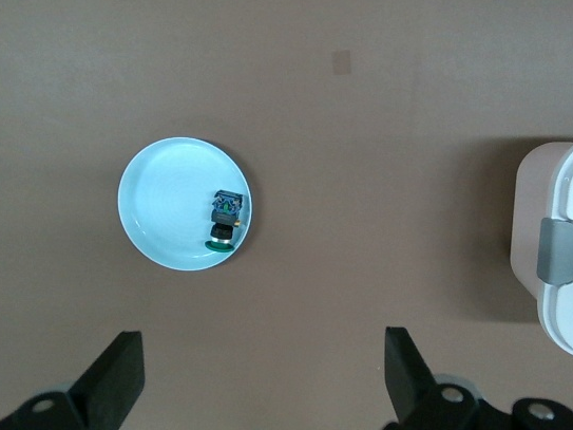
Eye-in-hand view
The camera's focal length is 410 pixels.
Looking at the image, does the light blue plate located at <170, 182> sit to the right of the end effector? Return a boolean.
False
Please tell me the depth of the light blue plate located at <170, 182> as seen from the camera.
0.566 m, roughly.
